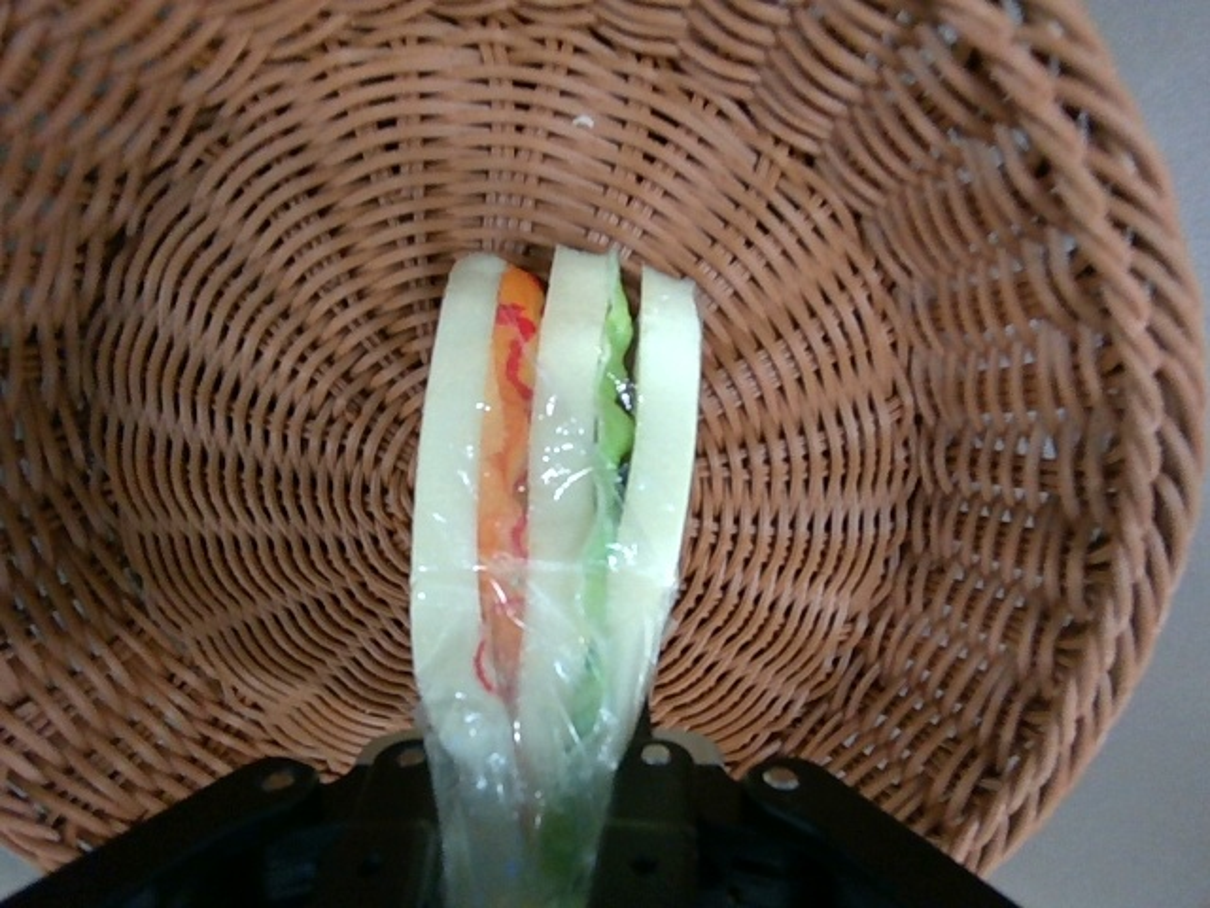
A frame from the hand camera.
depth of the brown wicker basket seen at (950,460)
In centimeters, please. 17.8
